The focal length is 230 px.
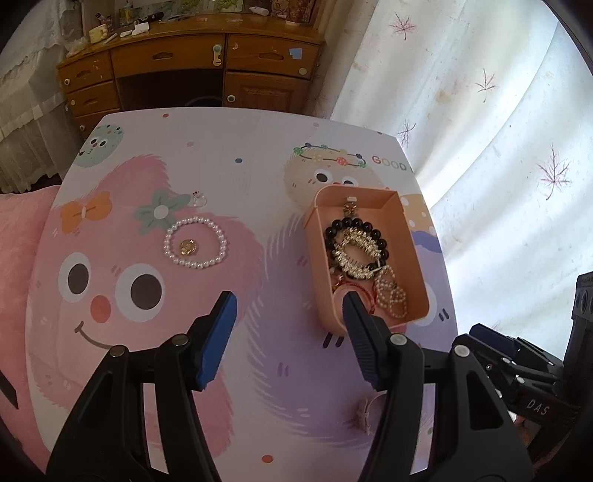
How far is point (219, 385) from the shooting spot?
19.0 cm

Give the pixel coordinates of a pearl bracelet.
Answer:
[195, 242]

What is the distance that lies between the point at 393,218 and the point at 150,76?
1011mm

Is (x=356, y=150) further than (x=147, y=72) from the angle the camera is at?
No

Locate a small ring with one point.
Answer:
[199, 199]

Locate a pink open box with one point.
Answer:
[415, 260]

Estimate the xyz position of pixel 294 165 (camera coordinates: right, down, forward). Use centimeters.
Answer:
(0.6, -10.5, 34.7)

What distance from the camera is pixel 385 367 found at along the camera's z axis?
0.207 feet

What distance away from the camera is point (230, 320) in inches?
4.00

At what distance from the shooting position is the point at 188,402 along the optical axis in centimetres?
4.6

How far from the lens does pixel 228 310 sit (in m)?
0.101

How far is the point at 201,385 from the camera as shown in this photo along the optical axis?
5.9cm

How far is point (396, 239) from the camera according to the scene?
0.970ft

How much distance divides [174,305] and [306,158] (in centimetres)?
29.0

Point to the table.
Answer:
(259, 148)

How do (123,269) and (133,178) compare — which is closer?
(123,269)

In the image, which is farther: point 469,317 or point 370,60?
point 370,60

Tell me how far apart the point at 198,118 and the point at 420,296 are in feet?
1.503

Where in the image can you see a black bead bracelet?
(356, 223)

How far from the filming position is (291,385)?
204mm

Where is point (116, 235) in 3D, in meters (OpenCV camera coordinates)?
(-0.227, 0.005, 0.234)

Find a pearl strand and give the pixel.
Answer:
(393, 297)

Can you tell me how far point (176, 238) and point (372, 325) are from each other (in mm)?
244
